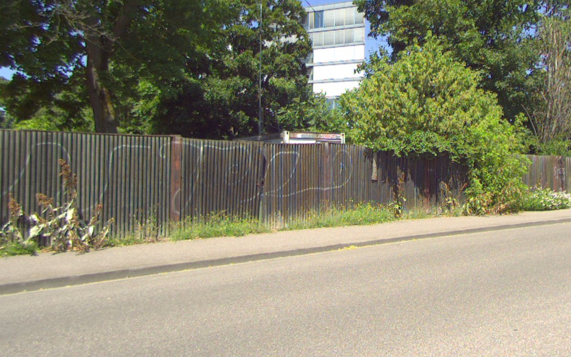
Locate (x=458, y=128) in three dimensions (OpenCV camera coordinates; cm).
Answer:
(690, -188, 1769)

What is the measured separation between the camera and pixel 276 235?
9470mm

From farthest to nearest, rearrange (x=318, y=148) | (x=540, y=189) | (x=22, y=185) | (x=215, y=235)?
(x=540, y=189), (x=318, y=148), (x=215, y=235), (x=22, y=185)

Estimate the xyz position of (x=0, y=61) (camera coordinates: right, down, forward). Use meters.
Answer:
(-8.88, -3.55, 14.94)

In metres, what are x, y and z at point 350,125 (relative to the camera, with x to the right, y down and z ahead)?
(3.05, -2.37, 21.25)

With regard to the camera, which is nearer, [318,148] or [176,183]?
[176,183]

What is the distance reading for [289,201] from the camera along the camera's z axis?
11.3 metres

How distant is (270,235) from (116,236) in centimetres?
296

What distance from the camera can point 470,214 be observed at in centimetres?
1345

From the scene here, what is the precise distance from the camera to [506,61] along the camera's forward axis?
68.2ft

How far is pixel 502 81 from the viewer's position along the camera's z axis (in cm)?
2030

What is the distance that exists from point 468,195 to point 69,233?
36.8 ft

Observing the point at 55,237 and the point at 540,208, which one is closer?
the point at 55,237

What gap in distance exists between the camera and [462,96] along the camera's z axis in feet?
60.6

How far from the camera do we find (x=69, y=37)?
15.9 metres

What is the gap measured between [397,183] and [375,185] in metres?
0.72

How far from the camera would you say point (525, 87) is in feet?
67.8

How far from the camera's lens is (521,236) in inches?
387

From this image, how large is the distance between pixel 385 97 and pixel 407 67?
82.8 inches

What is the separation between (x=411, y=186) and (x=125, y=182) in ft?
27.4

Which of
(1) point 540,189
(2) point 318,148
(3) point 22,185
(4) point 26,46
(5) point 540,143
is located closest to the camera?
(3) point 22,185

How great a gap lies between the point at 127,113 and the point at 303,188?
126 ft

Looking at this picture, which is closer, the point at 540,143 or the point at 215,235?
the point at 215,235
